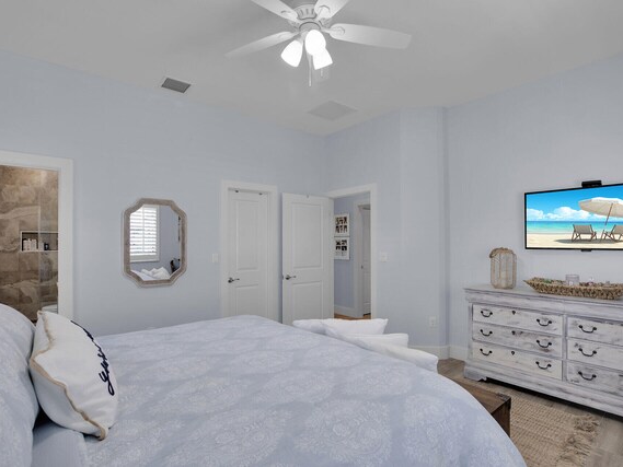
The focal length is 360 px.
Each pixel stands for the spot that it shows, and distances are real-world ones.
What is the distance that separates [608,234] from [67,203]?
4469 mm

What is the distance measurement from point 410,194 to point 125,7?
9.96 ft

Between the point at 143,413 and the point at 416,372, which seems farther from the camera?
the point at 416,372

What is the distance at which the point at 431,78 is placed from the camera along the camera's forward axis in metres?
3.31

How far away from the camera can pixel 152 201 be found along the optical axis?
355cm

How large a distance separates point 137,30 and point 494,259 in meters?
3.56

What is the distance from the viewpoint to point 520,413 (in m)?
2.66

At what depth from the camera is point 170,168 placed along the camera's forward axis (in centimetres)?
369

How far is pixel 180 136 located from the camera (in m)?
3.76

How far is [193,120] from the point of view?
3.85 m

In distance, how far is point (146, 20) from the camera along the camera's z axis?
8.11ft

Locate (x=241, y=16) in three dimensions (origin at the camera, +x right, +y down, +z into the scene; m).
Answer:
(-0.47, -1.44, 2.42)

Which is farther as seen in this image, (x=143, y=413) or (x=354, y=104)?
(x=354, y=104)

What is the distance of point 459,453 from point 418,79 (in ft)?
10.1

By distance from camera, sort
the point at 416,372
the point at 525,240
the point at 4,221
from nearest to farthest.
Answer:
the point at 416,372
the point at 525,240
the point at 4,221

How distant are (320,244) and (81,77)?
10.2 ft

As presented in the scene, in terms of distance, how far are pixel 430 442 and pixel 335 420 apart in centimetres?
31

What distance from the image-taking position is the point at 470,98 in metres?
3.81

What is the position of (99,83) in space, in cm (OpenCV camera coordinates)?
(-192, -136, 329)

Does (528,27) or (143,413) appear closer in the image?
(143,413)

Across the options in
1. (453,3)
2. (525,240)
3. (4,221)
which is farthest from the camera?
(4,221)

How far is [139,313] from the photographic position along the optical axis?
3452mm

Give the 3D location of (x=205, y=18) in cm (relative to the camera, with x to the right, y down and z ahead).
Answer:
(-71, -145, 245)
